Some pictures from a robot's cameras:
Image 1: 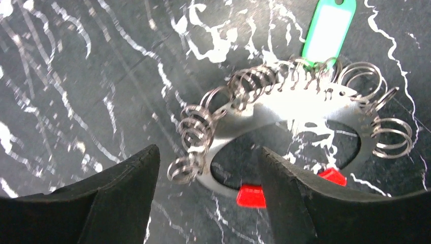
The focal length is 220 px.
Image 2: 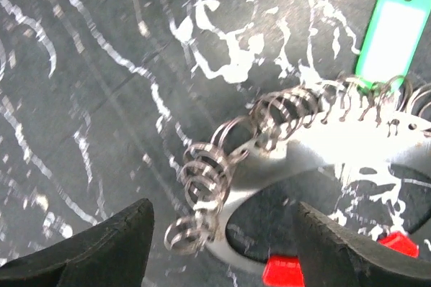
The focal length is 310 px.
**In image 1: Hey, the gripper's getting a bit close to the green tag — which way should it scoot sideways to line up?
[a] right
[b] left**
[a]

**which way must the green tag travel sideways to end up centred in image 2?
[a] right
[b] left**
[b]

